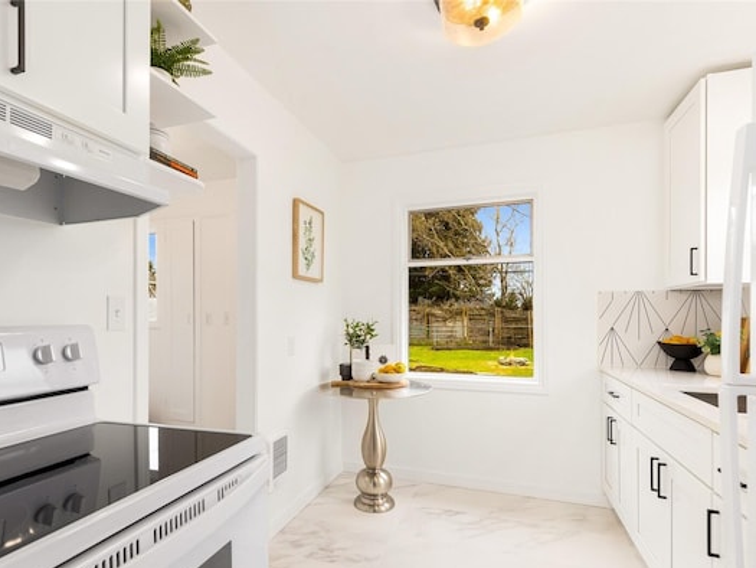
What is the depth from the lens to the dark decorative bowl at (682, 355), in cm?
265.8
